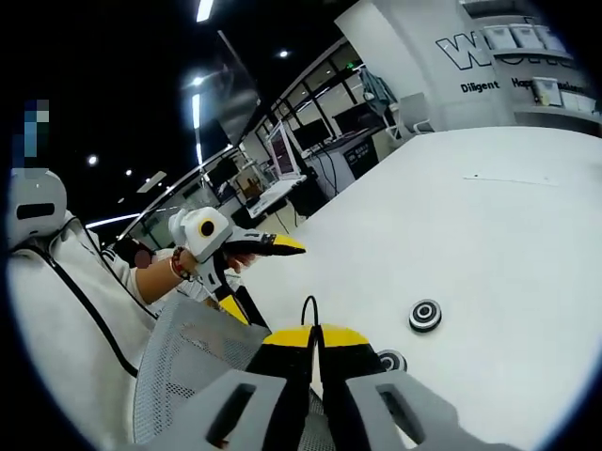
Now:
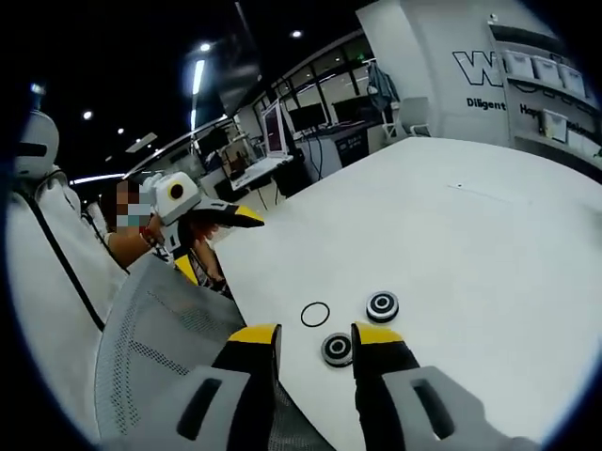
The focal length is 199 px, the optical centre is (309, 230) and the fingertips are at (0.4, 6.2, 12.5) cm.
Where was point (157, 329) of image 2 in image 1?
[196, 368]
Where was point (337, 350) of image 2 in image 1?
[386, 368]
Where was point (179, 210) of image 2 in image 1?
[212, 246]
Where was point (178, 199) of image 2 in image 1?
[210, 236]
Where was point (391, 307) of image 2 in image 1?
[434, 315]
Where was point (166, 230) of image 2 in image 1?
[202, 268]
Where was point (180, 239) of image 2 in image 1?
[218, 276]
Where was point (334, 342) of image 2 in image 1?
[383, 360]
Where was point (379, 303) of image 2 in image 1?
[421, 313]
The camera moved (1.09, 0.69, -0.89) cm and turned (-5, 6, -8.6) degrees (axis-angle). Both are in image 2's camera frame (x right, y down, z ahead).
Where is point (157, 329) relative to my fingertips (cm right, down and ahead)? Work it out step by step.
Match in image 1: (196, 368)
Lens distortion: too large to triangulate
Depth by eye: about 16.4 cm
Right of the camera: about -18.2 cm
Down from the camera: about 11.9 cm
Offset = (right, down, depth) - fingertips = (-18.2, 11.9, 16.4) - (0.4, 6.2, 12.5) = (-18.6, 5.7, 3.9) cm
Would the fingertips close on that exact spot? no
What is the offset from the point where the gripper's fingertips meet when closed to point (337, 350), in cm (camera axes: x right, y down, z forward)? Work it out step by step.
Match in image 1: (386, 368)
Lens distortion: too large to triangulate
Depth by eye: about 19.8 cm
Right of the camera: about 3.2 cm
Down from the camera: about 13.9 cm
Offset = (right, down, depth) - fingertips = (3.2, 13.9, 19.8) - (0.4, 6.2, 12.5) = (2.8, 7.7, 7.3) cm
Would the fingertips close on that exact spot? no
